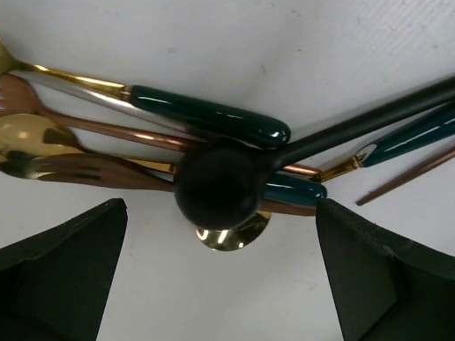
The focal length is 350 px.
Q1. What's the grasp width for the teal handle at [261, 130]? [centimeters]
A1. 1.4

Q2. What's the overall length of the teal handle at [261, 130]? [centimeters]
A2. 8.1

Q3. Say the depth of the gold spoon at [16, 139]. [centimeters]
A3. 17.2

